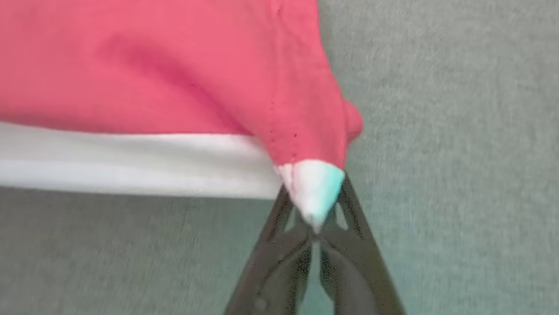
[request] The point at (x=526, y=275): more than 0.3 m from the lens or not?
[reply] No
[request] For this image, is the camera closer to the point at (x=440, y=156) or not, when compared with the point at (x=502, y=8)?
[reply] Yes
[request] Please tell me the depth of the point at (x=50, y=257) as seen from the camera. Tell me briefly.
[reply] Estimated at 0.160 m.
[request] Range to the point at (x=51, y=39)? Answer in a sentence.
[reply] Its depth is about 0.181 m.
